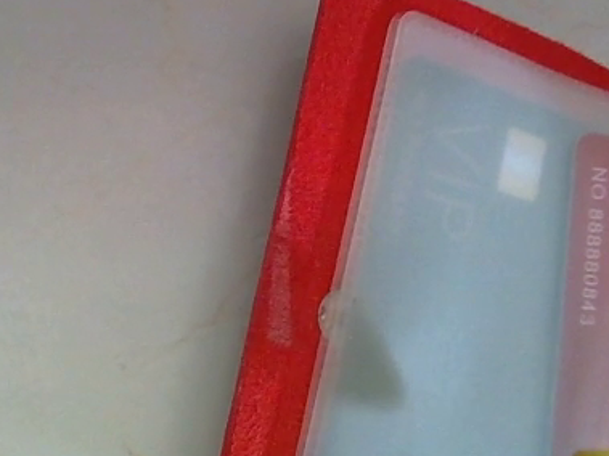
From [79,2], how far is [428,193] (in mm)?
66

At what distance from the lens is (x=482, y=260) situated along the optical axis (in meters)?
0.110

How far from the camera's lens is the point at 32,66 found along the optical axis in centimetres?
10.1

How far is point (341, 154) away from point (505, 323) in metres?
0.041

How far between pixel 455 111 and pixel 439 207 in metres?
0.016

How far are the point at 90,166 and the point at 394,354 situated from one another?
0.191 ft

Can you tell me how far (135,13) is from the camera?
10.6 cm

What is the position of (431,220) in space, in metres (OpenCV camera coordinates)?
(0.020, -0.001, 0.106)

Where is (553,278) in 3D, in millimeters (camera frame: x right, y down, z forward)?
(43, 9, 114)

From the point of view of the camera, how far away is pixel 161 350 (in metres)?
0.103

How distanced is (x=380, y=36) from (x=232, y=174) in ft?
0.107

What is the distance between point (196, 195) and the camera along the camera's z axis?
10.6cm

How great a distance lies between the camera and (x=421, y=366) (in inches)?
4.10

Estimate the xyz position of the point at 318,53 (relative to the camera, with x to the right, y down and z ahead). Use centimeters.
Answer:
(0.2, -2.6, 9.7)

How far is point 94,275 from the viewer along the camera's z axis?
0.101 meters

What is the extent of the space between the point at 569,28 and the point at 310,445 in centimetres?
9.2

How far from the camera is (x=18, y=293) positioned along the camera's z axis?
9.8 cm

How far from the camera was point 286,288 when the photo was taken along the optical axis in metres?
0.094
